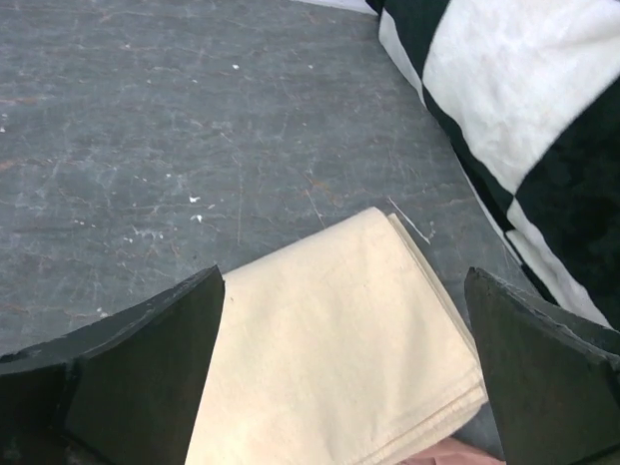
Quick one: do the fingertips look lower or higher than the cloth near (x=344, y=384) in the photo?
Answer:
The fingertips are higher in the photo.
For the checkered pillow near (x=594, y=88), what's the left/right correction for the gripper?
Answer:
Approximately 164 millimeters to the right.
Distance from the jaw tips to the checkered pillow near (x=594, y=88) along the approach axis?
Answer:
The checkered pillow near (x=594, y=88) is 167 millimeters ahead.
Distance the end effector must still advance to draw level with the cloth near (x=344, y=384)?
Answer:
Roughly 32 millimeters.
